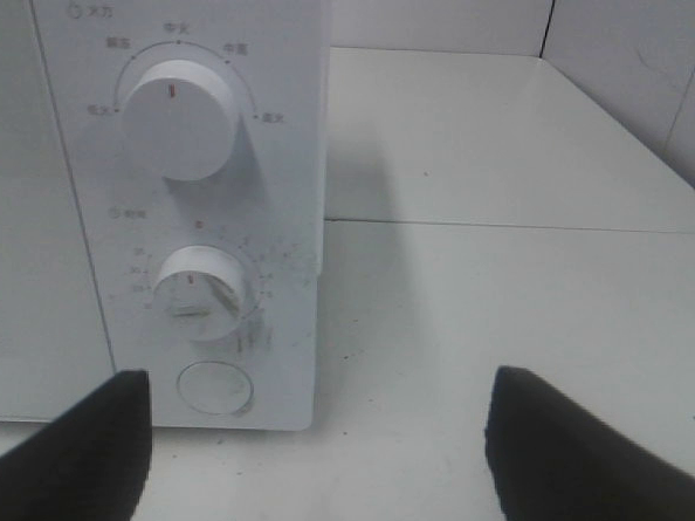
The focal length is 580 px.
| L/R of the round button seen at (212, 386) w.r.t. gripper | Left |
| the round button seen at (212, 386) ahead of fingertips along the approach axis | 14.0 cm |
